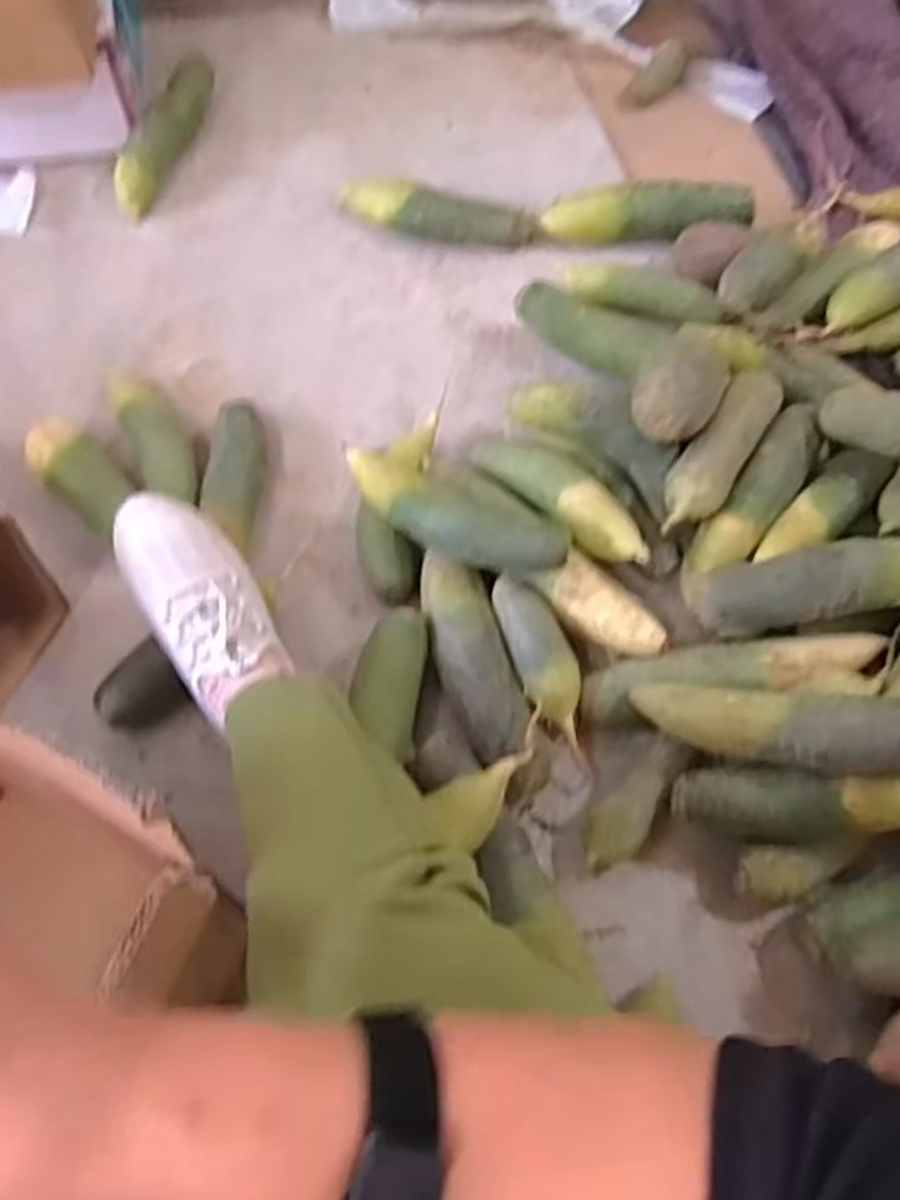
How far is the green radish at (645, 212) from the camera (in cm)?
106.4
